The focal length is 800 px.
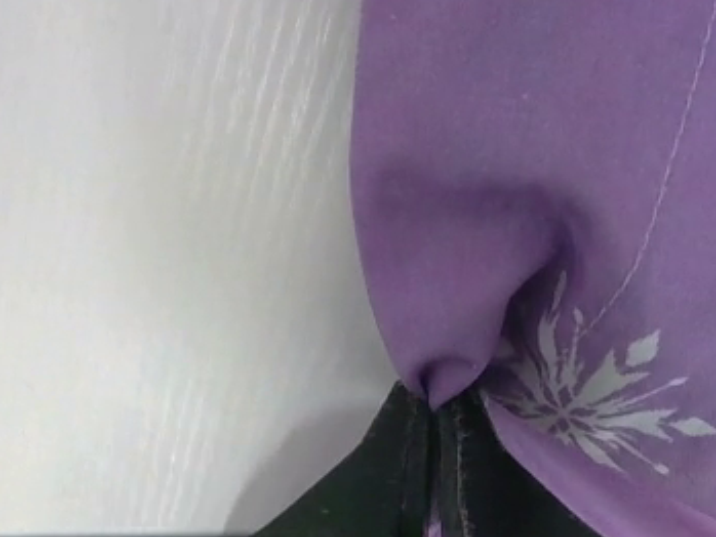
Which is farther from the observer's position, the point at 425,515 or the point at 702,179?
the point at 702,179

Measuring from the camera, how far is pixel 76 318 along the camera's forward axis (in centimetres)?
16.0

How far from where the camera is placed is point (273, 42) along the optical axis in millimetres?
122

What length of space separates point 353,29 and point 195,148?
0.034m

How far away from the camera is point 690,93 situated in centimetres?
10.9

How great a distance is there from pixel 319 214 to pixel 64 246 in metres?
0.051

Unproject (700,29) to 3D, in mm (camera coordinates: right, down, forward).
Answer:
(46, -32, 105)

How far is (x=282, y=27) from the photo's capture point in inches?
4.75

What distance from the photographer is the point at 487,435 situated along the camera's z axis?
111mm

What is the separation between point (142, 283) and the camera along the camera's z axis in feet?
0.496

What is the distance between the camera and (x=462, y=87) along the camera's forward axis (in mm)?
114

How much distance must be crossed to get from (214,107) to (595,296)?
0.222ft

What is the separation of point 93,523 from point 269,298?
8.5 cm

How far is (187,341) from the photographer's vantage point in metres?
0.155

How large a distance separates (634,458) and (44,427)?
0.124 metres

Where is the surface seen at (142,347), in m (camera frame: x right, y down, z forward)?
(-0.041, 0.015, 0.159)

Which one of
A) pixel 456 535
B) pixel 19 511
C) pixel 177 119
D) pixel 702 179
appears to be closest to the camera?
pixel 456 535

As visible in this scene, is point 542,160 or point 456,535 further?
point 542,160

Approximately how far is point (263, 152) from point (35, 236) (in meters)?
0.051

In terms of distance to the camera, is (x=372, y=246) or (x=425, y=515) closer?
(x=425, y=515)

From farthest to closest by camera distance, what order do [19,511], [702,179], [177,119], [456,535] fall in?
[19,511] → [177,119] → [702,179] → [456,535]

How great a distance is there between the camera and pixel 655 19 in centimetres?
10.6

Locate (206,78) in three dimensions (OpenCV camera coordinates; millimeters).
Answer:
(-23, -29, 128)
